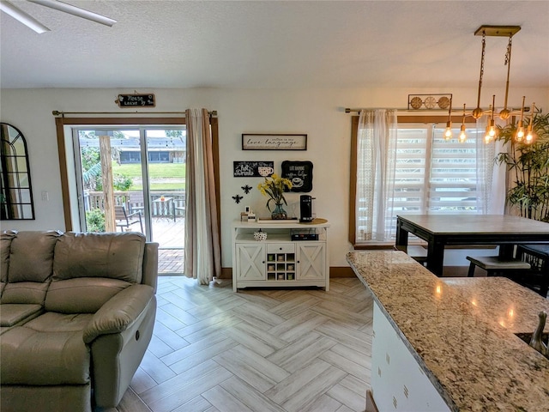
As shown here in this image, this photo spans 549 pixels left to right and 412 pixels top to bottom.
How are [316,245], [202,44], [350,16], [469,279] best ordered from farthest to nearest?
1. [316,245]
2. [202,44]
3. [350,16]
4. [469,279]

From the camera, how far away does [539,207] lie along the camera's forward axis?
373cm

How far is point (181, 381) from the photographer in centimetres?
207

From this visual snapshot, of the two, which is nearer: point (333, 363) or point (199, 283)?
point (333, 363)

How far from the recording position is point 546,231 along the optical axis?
2.53 m

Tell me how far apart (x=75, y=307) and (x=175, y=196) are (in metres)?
2.11

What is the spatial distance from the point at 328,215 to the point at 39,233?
295cm

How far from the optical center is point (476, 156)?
3.68m

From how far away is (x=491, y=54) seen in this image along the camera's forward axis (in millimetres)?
2725

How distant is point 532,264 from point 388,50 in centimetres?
295

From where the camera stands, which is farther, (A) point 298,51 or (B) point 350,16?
(A) point 298,51

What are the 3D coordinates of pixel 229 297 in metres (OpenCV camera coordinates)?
(-0.51, 1.04, 3.38)

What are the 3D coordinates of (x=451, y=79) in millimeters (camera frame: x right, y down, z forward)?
(1992, -1423, 3350)

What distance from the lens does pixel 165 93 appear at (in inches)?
144

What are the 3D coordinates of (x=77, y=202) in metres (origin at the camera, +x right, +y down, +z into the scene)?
(-2.58, -0.05, 3.90)

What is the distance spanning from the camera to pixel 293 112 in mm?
3693

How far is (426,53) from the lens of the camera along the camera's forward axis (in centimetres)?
268

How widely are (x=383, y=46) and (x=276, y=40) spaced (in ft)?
3.02

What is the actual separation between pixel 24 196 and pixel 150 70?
2408 millimetres

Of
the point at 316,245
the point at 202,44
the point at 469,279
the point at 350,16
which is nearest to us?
the point at 469,279

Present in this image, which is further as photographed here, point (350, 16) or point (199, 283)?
point (199, 283)

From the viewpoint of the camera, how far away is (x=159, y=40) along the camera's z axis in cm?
244

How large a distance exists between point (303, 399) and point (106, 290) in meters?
1.53
